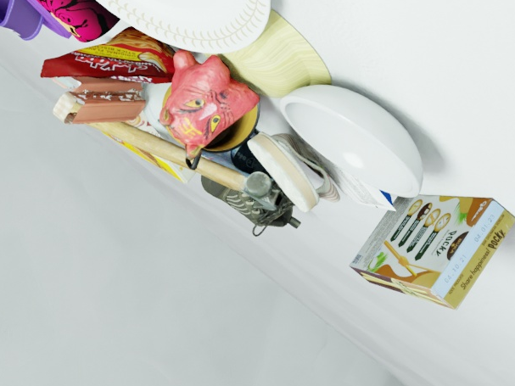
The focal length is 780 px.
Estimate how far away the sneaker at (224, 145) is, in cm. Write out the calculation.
Opposite edges: (143, 92), (259, 119)
True size across the view: about 16.3 cm
Apparent size = sqrt((259 - 143)^2 + (119 - 92)^2) = 119 px
Distance = focal length * true size / apparent size = 780 * 16.3 / 119 = 106.8 cm
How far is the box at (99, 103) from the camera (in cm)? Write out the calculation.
Opposite edges: (57, 101), (145, 100)
True size across the view: about 10.8 cm
Apparent size = sqrt((145 - 57)^2 + (101 - 100)^2) = 88 px
Distance = focal length * true size / apparent size = 780 * 10.8 / 88 = 95.7 cm
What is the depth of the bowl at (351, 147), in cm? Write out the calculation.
Opposite edges: (284, 96), (419, 192)
True size across the view: about 15.2 cm
Apparent size = sqrt((419 - 284)^2 + (192 - 96)^2) = 166 px
Distance = focal length * true size / apparent size = 780 * 15.2 / 166 = 71.4 cm
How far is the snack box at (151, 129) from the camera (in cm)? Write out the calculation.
Opposite edges: (112, 137), (186, 183)
True size across the view: about 13.6 cm
Apparent size = sqrt((186 - 112)^2 + (183 - 137)^2) = 87 px
Distance = focal length * true size / apparent size = 780 * 13.6 / 87 = 121.9 cm
